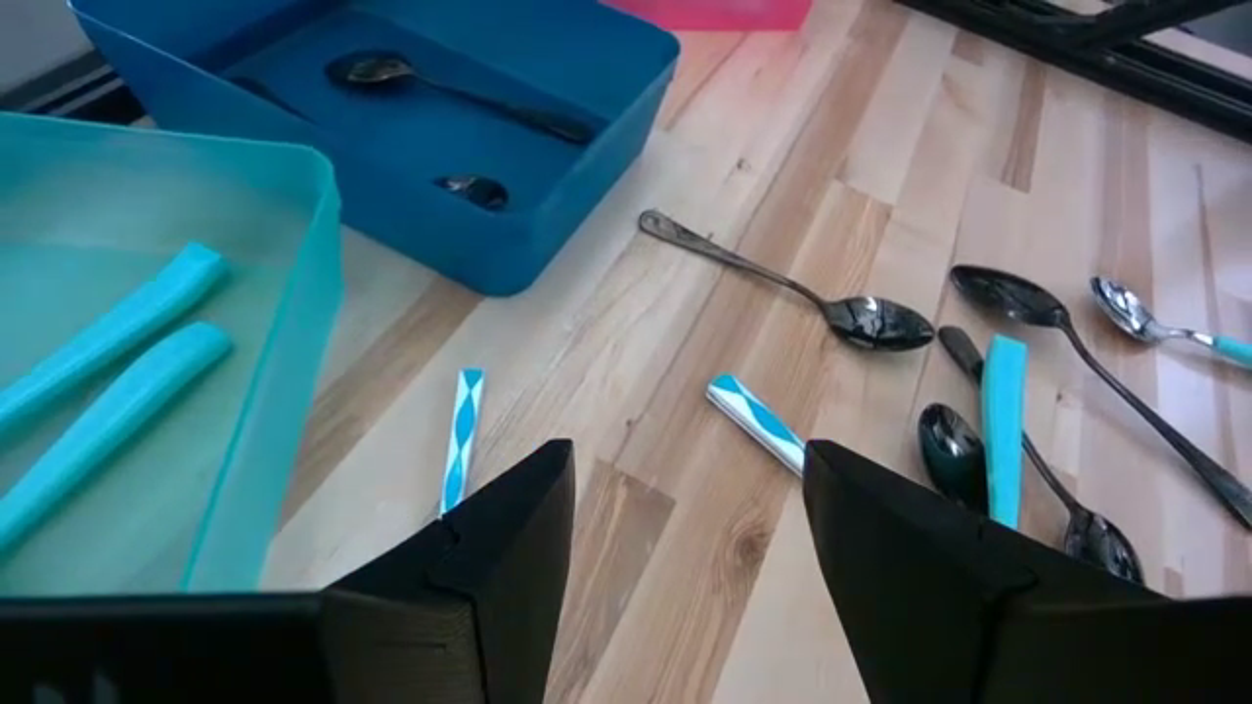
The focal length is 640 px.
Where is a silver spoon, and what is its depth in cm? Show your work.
Position in the image: (362, 69)
Edges: (335, 60), (582, 122)
Span in pixels = sqrt((582 - 335)^2 + (122 - 60)^2) = 255 px
Physical span: about 15.8 cm
Depth = focal length * physical span / span in pixels = 640 * 15.8 / 255 = 39.7 cm
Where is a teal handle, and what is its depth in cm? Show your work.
Position in the image: (192, 349)
Edges: (84, 411), (117, 447)
Span in pixels = sqrt((117 - 84)^2 + (447 - 411)^2) = 49 px
Physical span: about 1.9 cm
Depth = focal length * physical span / span in pixels = 640 * 1.9 / 49 = 24.8 cm
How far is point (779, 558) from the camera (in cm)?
27.1
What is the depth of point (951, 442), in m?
0.300
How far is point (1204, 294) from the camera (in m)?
0.423
